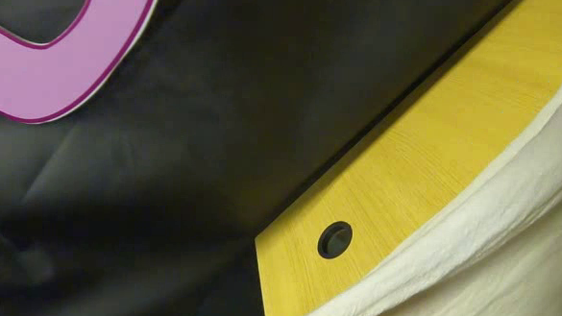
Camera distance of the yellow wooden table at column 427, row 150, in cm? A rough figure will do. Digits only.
34

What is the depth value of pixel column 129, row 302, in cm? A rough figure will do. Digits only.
37

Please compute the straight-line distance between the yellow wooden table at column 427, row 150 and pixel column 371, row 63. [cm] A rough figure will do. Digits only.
13

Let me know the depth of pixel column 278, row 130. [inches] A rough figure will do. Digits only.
13

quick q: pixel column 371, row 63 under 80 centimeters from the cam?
Yes.

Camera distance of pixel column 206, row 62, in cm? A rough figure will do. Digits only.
27

